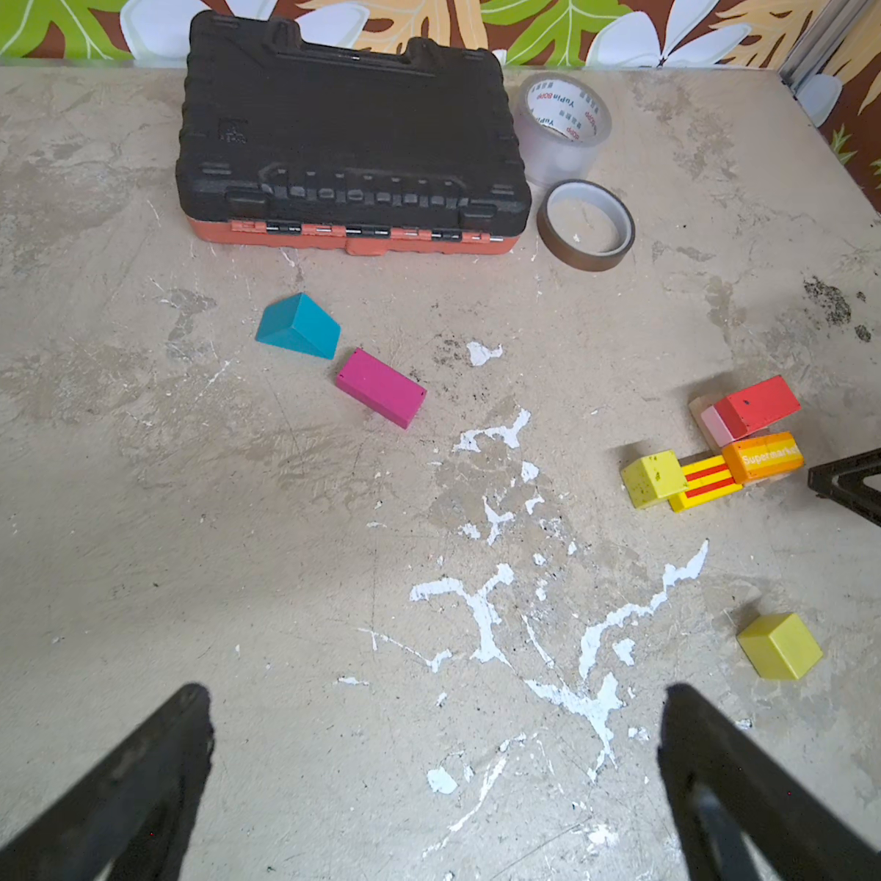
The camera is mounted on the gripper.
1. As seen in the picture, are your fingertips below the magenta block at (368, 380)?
Yes
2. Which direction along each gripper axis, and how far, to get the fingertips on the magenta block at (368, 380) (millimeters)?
44mm to the left, 39mm down and 272mm forward
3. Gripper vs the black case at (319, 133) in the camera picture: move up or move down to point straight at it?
Up
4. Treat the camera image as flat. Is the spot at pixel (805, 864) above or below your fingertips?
Below
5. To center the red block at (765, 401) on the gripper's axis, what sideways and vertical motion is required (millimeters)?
256mm to the right and 61mm down
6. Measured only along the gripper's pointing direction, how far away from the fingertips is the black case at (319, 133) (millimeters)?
370mm
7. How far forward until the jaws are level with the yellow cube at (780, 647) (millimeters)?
169mm
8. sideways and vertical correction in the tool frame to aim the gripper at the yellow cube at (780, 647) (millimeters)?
230mm to the right and 176mm down
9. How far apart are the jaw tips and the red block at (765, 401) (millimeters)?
387mm
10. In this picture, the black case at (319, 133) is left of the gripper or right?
Left
